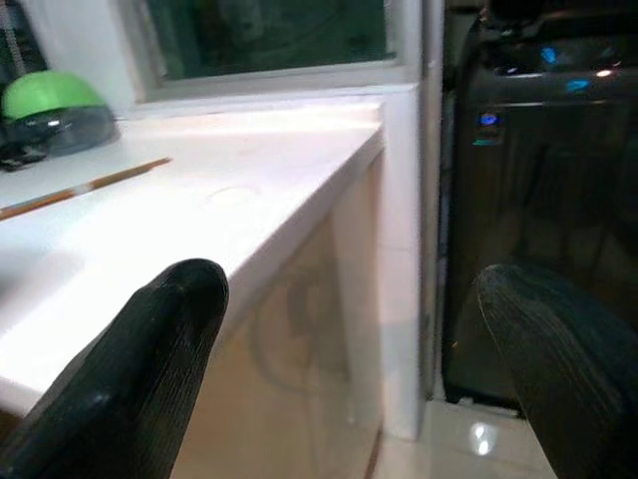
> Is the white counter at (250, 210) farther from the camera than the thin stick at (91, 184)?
No
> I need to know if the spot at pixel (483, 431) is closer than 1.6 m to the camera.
Yes
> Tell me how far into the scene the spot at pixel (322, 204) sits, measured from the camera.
The spot at pixel (322, 204) sits about 471 mm away.
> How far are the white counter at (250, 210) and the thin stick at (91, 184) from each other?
282 mm
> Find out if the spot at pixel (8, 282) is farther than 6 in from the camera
Yes
